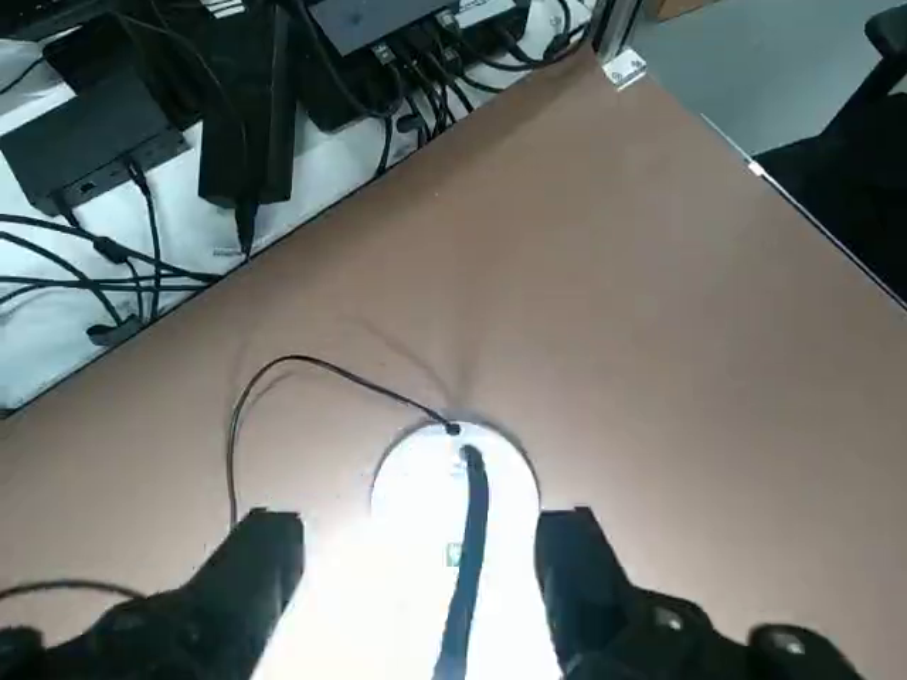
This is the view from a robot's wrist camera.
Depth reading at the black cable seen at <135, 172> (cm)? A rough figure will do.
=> approx. 54 cm
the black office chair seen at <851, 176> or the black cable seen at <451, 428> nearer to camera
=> the black cable
